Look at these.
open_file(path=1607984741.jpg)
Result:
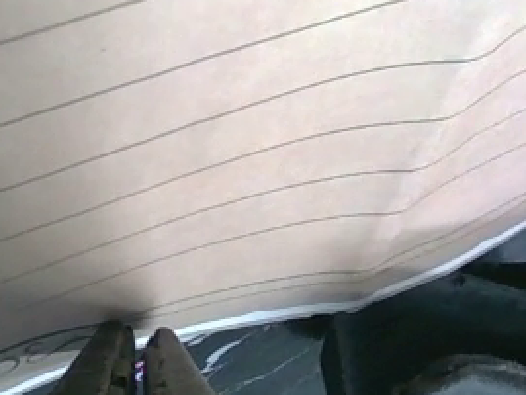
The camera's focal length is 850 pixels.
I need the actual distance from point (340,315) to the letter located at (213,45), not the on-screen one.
Straight-line distance, point (340,315) to the letter located at (213,45): 11.1 centimetres.

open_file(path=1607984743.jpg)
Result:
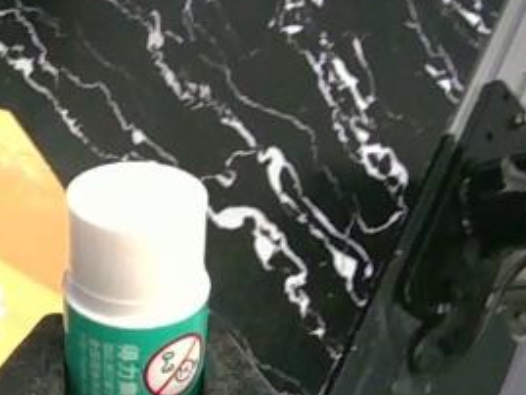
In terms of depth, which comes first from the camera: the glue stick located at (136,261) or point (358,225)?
Between the glue stick located at (136,261) and point (358,225), the one more in the foreground is the glue stick located at (136,261).

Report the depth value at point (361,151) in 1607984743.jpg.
In camera coordinates, point (361,151) in 1607984743.jpg has a depth of 54.2 centimetres.

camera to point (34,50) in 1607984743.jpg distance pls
The depth at point (34,50) in 1607984743.jpg is 40.3 centimetres.

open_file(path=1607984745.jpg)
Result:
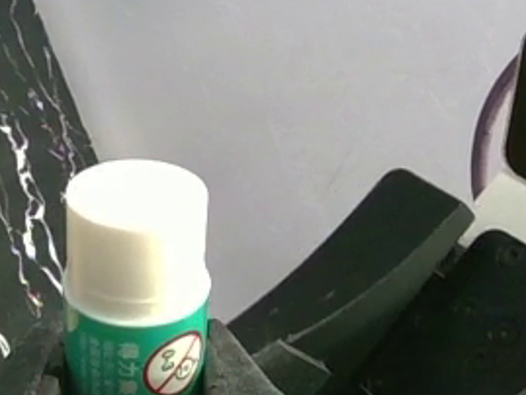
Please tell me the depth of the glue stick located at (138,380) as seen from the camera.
From the lens, the glue stick located at (138,380) is about 10.9 centimetres away.

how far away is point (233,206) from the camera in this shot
The camera sees point (233,206) at a depth of 78.4 centimetres.

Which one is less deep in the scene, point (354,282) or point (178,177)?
Between point (354,282) and point (178,177), the one that comes first in depth is point (178,177).

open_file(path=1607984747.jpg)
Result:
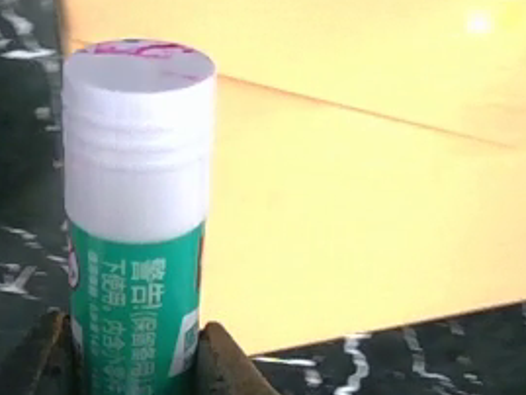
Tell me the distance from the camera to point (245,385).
The picture puts point (245,385) at a depth of 10.7 centimetres.

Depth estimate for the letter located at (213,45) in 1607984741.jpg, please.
The letter located at (213,45) in 1607984741.jpg is at a depth of 8.9 centimetres.

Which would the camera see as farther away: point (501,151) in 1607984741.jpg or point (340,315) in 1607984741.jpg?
Checking point (501,151) in 1607984741.jpg against point (340,315) in 1607984741.jpg, the farther from the camera turns out to be point (340,315) in 1607984741.jpg.

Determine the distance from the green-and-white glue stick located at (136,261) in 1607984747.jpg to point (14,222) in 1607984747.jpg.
As the crow flies, the green-and-white glue stick located at (136,261) in 1607984747.jpg to point (14,222) in 1607984747.jpg is 9.4 centimetres.

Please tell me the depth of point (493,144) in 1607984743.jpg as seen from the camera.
As far as I can tell, point (493,144) in 1607984743.jpg is 61.5 centimetres from the camera.

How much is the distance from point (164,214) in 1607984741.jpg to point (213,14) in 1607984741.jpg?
A straight line from point (164,214) in 1607984741.jpg to point (213,14) in 1607984741.jpg would be 3.9 centimetres long.

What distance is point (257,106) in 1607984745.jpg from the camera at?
Seen from the camera, point (257,106) in 1607984745.jpg lies at a depth of 74.6 centimetres.

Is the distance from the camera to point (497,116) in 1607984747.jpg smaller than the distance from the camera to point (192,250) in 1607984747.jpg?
no

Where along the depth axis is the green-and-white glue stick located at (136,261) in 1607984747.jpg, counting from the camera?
Measured from the camera, the green-and-white glue stick located at (136,261) in 1607984747.jpg is 11.0 centimetres away.

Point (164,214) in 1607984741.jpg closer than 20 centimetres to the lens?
yes

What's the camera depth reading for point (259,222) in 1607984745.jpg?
The z-distance from the camera to point (259,222) in 1607984745.jpg is 78.1 centimetres.

